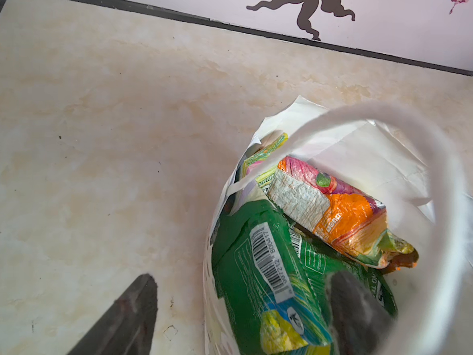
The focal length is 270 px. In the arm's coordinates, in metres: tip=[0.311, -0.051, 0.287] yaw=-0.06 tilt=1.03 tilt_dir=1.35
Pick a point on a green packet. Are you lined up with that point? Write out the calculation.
Green packet: pixel (261, 273)
Spot straight below the gripper: (181, 305)
Error right in the picture ~ 0.026 m
Error up in the picture ~ 0.012 m
Picture right, in the arm's axes = (cos(yaw), sin(yaw)) = (cos(-0.06), sin(-0.06)) = (0.998, -0.060)
Picture up, in the arm's axes = (-sin(yaw), cos(yaw)) = (0.060, 0.998)
Move = error right * picture right + error up * picture up = 0.026 * (0.998, -0.060) + 0.012 * (0.060, 0.998) = (0.027, 0.010) m
New position = tip + move = (0.311, -0.051) + (0.027, 0.010) = (0.338, -0.041) m
Distance to move = sqrt(0.027**2 + 0.010**2) = 0.029 m
Lined up (within 0.02 m)? 0.029 >= 0.02, so no
